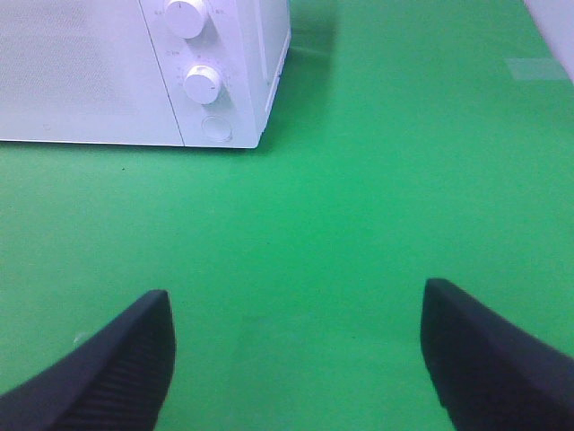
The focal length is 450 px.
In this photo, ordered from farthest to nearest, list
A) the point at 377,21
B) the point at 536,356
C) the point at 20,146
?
the point at 377,21
the point at 20,146
the point at 536,356

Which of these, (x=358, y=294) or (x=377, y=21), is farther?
(x=377, y=21)

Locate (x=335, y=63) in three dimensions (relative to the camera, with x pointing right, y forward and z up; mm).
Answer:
(73, 678, 205)

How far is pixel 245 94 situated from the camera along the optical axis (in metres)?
0.48

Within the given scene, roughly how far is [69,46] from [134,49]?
0.07 metres

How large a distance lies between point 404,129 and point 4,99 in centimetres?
48.3

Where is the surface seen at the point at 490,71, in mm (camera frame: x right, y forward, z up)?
(290, 648, 183)

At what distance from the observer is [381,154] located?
1.749ft

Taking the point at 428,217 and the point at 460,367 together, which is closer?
the point at 460,367

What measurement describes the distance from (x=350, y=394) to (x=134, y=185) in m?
0.32

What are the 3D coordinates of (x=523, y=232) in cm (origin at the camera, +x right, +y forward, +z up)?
(23.3, 44.7, -3.2)

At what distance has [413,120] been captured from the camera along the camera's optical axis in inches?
22.66

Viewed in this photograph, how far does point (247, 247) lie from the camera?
0.44 m

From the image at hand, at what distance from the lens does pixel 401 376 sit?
1.152 feet

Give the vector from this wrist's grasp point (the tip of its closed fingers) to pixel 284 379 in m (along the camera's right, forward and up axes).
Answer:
(-0.002, 0.233, -0.109)

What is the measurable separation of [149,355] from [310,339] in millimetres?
281

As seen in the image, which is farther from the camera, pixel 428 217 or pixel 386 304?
pixel 428 217

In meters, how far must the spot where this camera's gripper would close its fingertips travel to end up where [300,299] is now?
0.29

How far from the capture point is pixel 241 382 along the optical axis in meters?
0.35

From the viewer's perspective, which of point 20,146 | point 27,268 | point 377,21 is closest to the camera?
point 27,268

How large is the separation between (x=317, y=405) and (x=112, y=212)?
11.46 inches

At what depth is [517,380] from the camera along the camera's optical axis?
7.9 cm

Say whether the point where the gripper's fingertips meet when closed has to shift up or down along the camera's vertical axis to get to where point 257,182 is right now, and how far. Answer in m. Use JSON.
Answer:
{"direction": "up", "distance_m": 0.050}

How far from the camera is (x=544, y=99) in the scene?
59.6cm

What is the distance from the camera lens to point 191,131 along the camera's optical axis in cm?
52.2

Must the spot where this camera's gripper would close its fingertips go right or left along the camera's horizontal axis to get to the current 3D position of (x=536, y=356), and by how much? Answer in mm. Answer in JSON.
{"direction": "right", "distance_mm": 47}

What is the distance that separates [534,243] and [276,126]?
1.049ft
